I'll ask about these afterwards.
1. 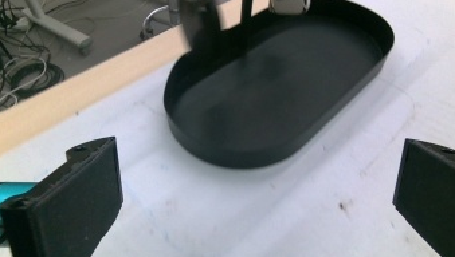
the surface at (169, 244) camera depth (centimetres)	21.8
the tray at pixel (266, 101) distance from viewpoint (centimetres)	31.1
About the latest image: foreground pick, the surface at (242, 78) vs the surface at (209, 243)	surface at (209, 243)
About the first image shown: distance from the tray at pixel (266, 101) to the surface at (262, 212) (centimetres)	12.5
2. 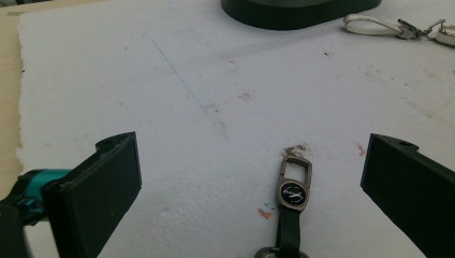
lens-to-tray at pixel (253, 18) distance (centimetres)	30.4
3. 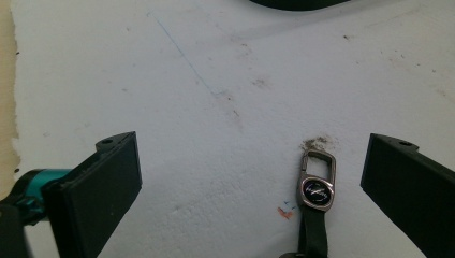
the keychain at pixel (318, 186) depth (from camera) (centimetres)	14.2
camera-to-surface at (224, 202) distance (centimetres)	14.2
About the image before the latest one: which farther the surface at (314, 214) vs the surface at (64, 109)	surface at (64, 109)
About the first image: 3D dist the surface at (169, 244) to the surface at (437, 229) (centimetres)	18.1
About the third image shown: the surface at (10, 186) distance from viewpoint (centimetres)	14.4
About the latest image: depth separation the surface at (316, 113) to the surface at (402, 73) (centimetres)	3.6
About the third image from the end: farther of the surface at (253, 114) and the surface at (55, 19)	surface at (55, 19)
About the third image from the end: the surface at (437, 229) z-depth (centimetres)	8.0
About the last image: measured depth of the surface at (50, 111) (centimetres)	17.6
